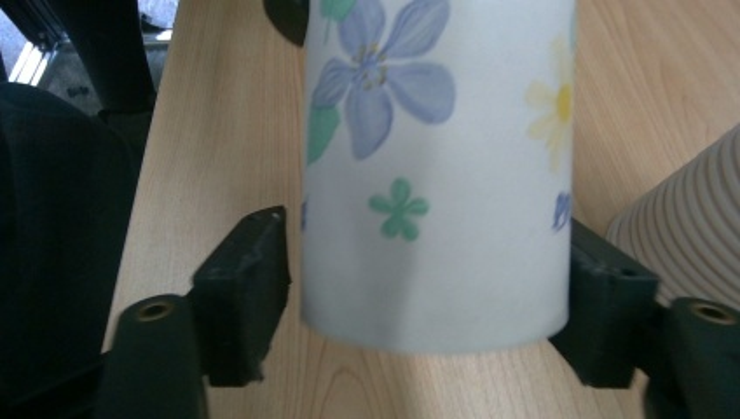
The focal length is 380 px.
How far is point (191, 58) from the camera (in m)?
0.247
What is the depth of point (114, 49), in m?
0.398
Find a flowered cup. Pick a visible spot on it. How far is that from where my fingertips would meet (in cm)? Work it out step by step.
Where the fingertips would meet: at (399, 231), depth ~ 11.2 cm
Flowered cup: at (440, 74), depth ~ 6.3 cm
Forward = object depth - fingertip depth = 6.3 - 11.2 = -4.9 cm
Right of the fingertips ~ 0.3 cm
Down from the fingertips ~ -2.9 cm
Distance = sqrt(forward**2 + right**2 + down**2) = sqrt((-4.9)**2 + 0.3**2 + (-2.9)**2) = 5.7 cm
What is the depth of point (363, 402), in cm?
15.1
